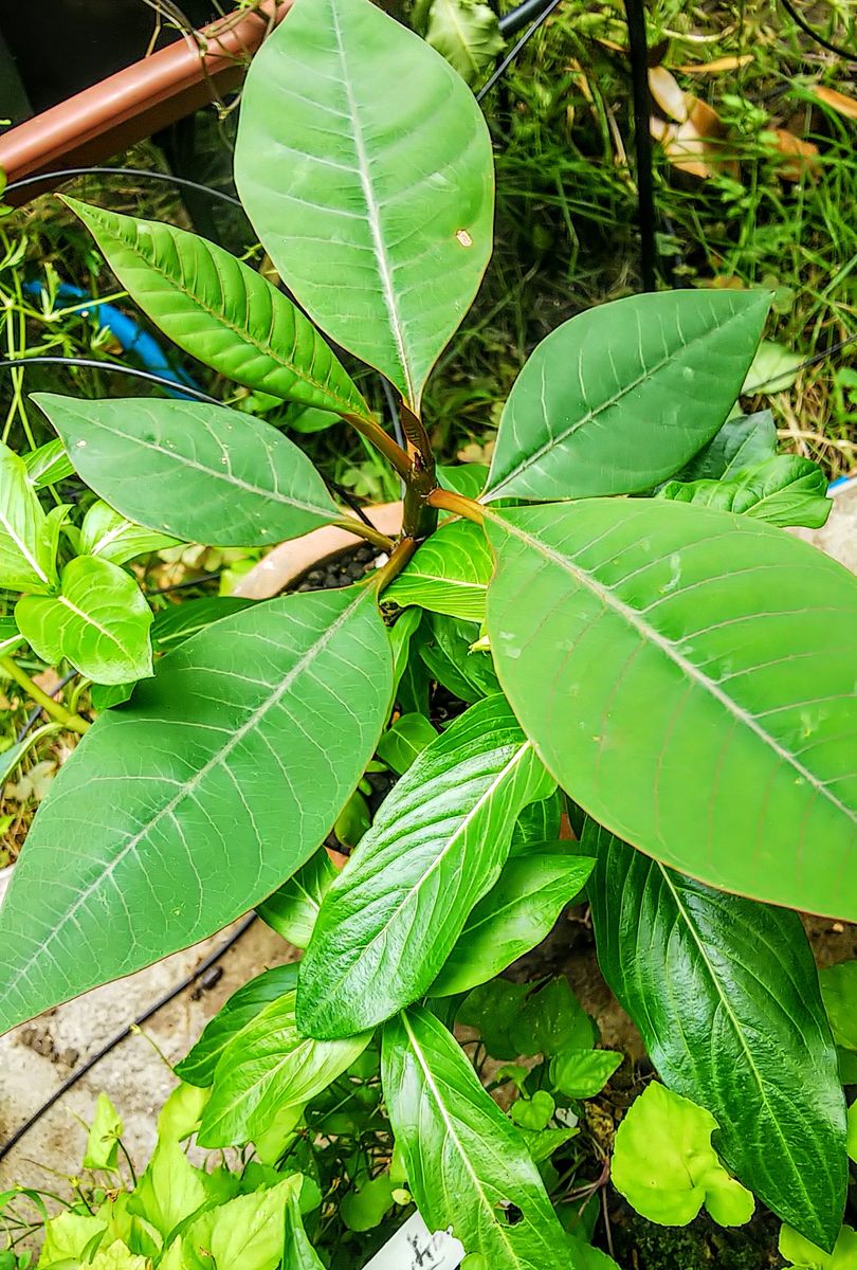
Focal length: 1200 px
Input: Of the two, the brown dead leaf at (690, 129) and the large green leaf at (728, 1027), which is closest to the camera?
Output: large green leaf
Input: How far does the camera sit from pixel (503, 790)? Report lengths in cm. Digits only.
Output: 43.8
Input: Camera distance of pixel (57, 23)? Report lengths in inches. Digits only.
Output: 33.1
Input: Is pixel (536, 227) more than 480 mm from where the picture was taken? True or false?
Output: True
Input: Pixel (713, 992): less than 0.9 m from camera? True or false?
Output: True
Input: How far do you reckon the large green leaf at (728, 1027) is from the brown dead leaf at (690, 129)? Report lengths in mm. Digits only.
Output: 689
